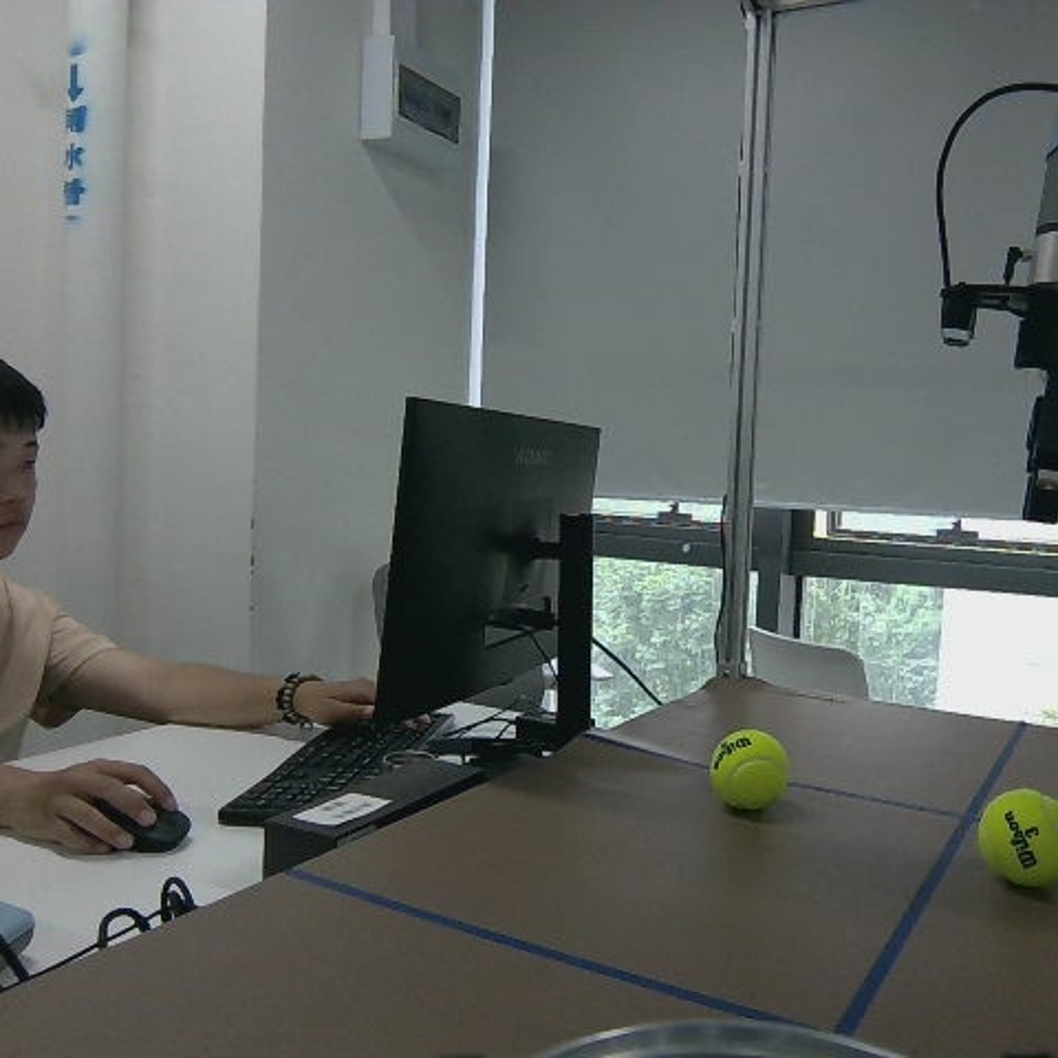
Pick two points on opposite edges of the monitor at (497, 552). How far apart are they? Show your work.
Physical size ≈ 32.0 cm
Edge pixels: (483, 698), (511, 416)
Apparent size = √((511 − 483)² + (698 − 416)²) = 283 px
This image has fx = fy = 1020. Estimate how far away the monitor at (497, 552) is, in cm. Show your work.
Depth = focal length × physical size ÷ apparent size = 1020 × 32.0 ÷ 283 = 115.3 cm
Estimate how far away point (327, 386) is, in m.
2.283
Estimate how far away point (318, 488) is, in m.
2.269
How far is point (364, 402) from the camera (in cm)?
239.8
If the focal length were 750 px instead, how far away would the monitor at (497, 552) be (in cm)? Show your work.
Depth = focal length × physical size ÷ apparent size = 750 × 32.0 ÷ 283 = 84.8 cm
